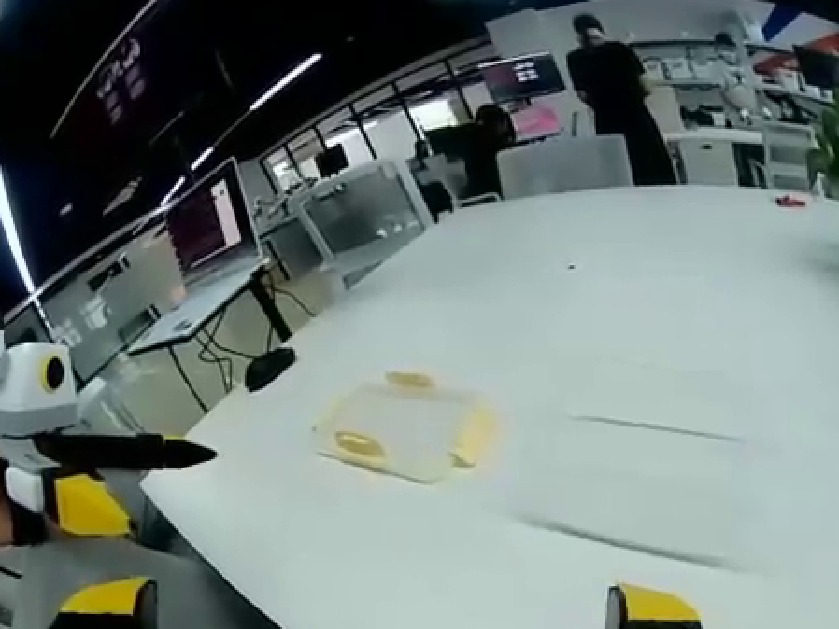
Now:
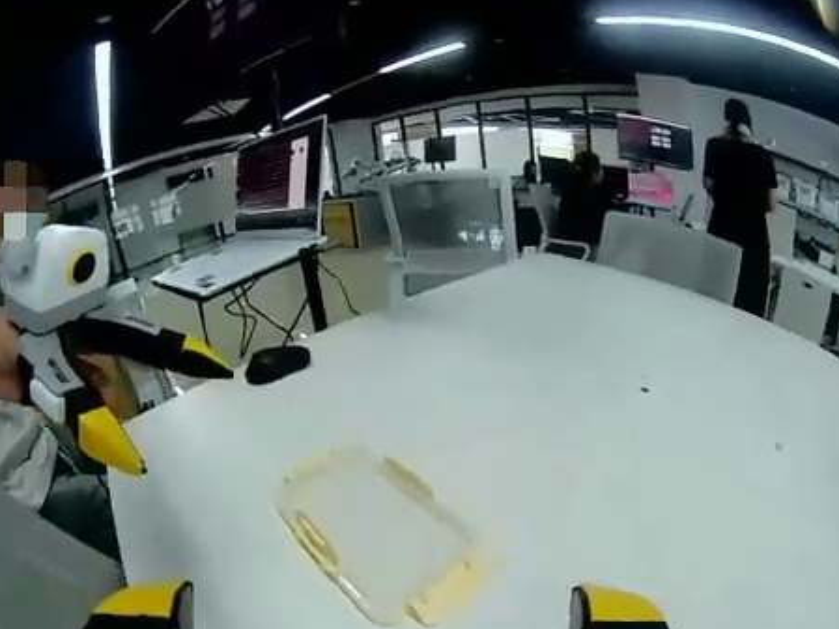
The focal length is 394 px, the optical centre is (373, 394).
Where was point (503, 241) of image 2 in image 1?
[419, 220]
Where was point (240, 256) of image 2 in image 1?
[202, 298]
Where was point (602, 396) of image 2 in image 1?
[537, 283]
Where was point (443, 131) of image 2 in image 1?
[328, 143]
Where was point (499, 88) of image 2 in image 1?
[365, 84]
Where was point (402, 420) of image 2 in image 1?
[388, 358]
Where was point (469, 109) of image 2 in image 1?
[344, 113]
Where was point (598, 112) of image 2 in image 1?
[463, 71]
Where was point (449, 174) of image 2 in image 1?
[346, 176]
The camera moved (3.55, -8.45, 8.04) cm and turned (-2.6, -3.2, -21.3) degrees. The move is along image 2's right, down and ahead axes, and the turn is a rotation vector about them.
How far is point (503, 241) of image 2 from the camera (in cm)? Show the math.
Match in image 1: (419, 220)
Lens distortion: too large to triangulate
Depth by eye ≈ 118.0 cm
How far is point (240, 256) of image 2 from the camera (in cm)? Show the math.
Match in image 1: (202, 298)
Lens distortion: too large to triangulate
Depth by eye ≈ 70.7 cm
